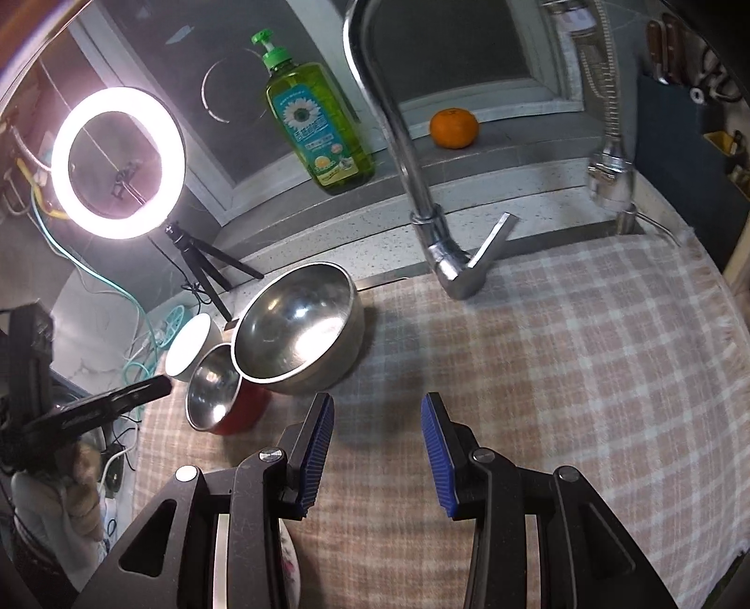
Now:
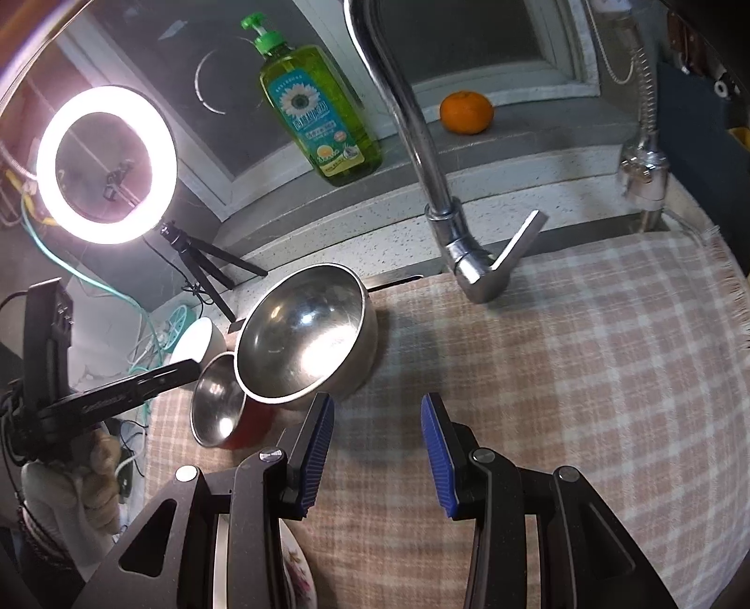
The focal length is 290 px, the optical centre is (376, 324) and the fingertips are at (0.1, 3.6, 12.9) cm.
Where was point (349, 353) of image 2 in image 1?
[336, 340]
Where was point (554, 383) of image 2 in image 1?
[527, 370]
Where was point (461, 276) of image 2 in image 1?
[441, 274]
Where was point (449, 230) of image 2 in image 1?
[431, 233]
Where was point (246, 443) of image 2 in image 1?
[239, 429]
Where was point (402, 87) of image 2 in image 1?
[390, 105]
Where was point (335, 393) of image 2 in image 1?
[323, 379]
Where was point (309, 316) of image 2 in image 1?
[302, 311]
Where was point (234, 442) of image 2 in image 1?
[226, 427]
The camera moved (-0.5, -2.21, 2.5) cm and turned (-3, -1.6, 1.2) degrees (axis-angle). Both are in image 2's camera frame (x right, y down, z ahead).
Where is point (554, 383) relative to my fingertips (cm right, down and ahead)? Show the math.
In image 1: (527, 370)
Lens distortion: too large to triangulate
Depth ~ 20.0 cm
Right of the camera ~ 14.4 cm
Down from the camera ~ 4.8 cm
Offset = (right, down, depth) - fingertips = (14.4, 4.8, 20.0) - (0.1, 3.6, 12.9) = (14.3, 1.2, 7.1) cm
Between the fingers? no
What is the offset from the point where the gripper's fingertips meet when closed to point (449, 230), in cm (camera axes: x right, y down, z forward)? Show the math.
In image 1: (431, 233)
Lens distortion: too large to triangulate
Depth ~ 25.0 cm
Right of the camera ~ 6.7 cm
Down from the camera ~ -8.6 cm
Offset = (right, down, depth) - fingertips = (6.7, -8.6, 25.0) - (0.1, 3.6, 12.9) = (6.6, -12.2, 12.1) cm
Between the fingers? no
